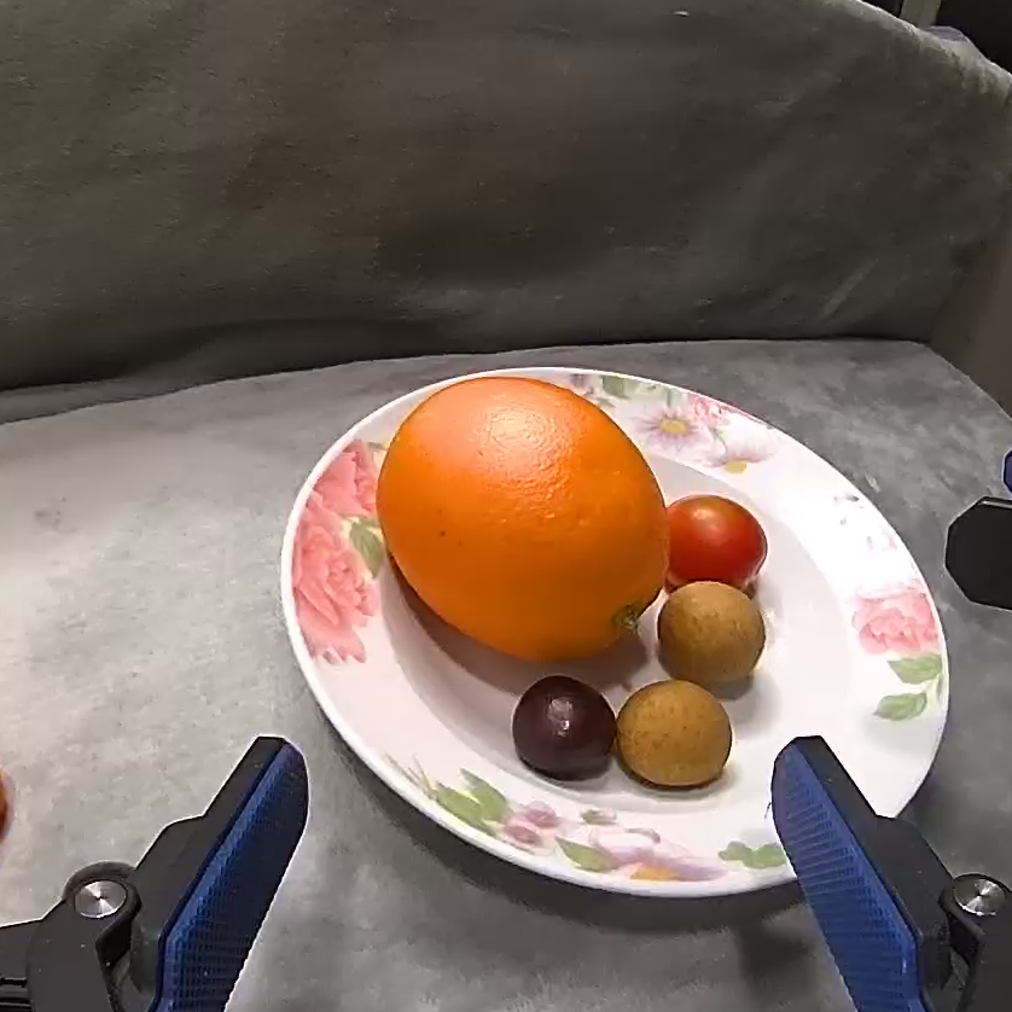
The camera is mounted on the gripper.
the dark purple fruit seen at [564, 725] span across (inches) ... 0.9
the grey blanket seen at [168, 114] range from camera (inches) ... 7.2
